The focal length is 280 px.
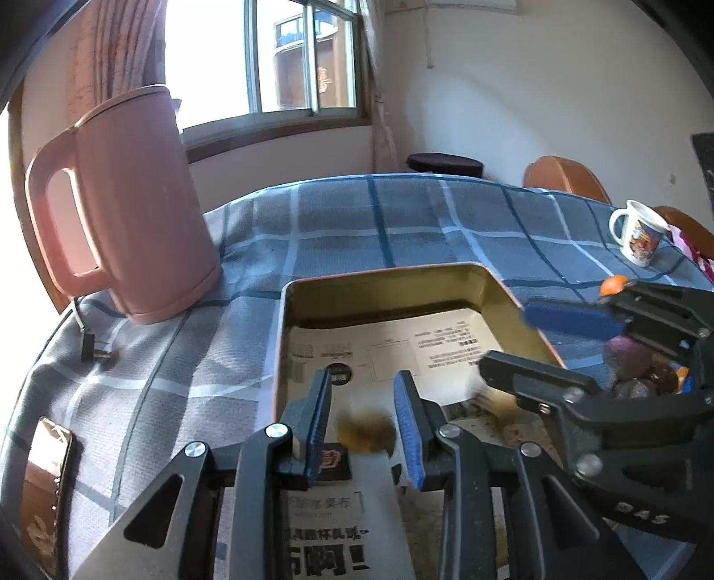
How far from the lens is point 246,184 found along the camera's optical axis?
1116 mm

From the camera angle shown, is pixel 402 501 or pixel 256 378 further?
pixel 256 378

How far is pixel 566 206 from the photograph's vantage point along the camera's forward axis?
0.349 meters

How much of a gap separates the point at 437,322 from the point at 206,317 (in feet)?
0.666

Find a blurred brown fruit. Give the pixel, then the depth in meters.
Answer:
[366, 435], 0.141 meters

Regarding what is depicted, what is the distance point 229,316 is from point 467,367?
19.9cm

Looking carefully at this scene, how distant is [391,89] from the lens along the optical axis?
1940 mm

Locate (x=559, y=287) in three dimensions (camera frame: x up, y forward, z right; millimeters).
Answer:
(22, 242, 220)

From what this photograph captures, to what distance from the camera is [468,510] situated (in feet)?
0.152

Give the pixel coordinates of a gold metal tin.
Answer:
[383,285]

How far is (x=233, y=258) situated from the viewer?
306 mm

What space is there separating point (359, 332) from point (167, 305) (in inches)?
7.62

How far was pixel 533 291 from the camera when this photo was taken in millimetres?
234

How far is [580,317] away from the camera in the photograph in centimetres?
9.8

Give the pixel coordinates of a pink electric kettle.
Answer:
(130, 205)

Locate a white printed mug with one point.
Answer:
(638, 238)

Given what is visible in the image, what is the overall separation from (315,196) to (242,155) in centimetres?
100.7

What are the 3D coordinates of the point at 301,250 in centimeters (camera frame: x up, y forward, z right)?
(6.5, 29.9, -6.5)

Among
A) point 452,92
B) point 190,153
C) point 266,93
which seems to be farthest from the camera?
point 452,92

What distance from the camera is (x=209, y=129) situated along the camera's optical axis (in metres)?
0.864

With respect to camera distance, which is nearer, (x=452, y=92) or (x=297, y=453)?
(x=297, y=453)
